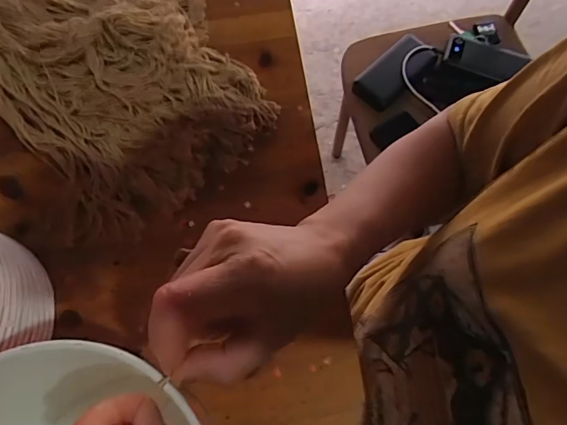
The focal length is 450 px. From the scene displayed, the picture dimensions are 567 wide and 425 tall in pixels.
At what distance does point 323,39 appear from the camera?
1335 mm

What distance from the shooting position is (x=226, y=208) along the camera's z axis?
39.2 cm

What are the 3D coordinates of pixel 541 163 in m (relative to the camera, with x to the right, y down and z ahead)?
(0.147, -0.028, 0.256)

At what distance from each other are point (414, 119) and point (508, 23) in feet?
0.93

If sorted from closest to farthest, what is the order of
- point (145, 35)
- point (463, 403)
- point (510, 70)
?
point (463, 403), point (145, 35), point (510, 70)

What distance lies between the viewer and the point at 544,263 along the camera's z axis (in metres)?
0.23

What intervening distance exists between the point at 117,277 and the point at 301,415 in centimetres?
18.5

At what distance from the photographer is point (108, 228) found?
38.4 centimetres

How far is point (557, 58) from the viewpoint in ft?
0.93

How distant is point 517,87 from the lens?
306 mm

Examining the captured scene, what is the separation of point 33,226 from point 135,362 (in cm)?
22.5

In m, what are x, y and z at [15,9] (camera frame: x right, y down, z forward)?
(-0.231, -0.175, 0.386)

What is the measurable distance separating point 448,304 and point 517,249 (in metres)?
0.06

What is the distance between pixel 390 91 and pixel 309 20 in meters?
0.69

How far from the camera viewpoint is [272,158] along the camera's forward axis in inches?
16.14

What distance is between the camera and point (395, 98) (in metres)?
0.76

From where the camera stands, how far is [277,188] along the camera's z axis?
39.8 cm

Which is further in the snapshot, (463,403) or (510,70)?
(510,70)

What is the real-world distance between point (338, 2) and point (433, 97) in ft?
2.45

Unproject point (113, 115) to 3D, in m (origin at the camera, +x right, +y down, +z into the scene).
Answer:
(-0.145, -0.083, 0.380)

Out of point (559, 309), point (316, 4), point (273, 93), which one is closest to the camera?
point (559, 309)

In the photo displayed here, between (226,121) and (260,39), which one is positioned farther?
(260,39)

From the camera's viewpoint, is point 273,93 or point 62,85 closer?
point 62,85
